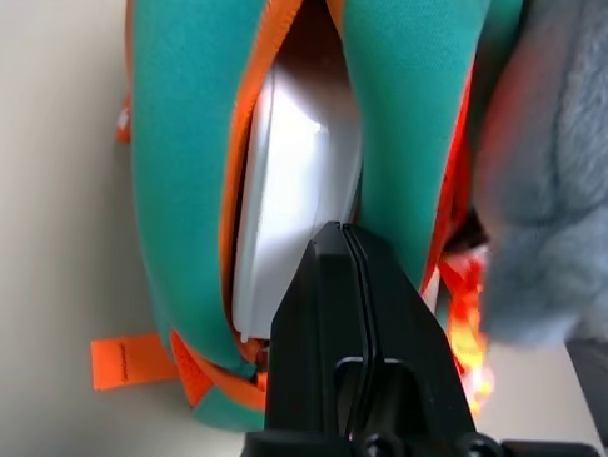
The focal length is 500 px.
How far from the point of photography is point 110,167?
30.2 cm

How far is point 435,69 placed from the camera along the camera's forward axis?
98 mm

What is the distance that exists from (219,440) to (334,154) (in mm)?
193

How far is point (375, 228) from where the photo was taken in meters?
0.122

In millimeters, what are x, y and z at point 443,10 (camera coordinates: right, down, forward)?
(27, -42, 94)

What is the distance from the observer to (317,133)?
0.120 m

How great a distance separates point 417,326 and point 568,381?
0.823 feet

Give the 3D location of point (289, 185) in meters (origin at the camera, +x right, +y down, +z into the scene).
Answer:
(-0.004, -0.011, 0.122)

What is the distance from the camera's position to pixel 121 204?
0.295 m

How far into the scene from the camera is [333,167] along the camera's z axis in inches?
4.88

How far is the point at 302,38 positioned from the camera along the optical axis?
0.370ft

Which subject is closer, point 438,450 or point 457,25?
point 438,450

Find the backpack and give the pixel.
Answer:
(193, 137)

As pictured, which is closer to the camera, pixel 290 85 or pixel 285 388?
pixel 285 388

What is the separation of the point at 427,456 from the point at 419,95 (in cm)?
6.8

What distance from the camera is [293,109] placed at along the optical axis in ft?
0.383

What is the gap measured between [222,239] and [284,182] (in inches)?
1.00

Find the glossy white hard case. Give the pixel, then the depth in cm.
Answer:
(302, 162), 12.1 cm
